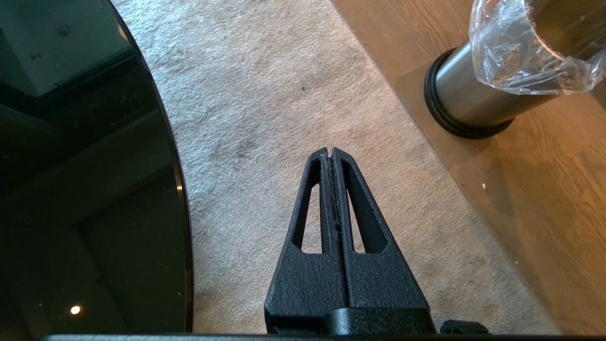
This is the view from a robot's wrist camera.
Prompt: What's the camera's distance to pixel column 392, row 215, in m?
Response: 0.703m.

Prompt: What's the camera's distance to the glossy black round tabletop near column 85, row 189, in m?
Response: 0.233m.

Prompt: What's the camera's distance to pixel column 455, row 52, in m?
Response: 0.684m.

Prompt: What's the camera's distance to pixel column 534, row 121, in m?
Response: 0.760m.

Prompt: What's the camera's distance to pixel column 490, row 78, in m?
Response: 0.493m.

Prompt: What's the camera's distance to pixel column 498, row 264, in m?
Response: 0.694m.

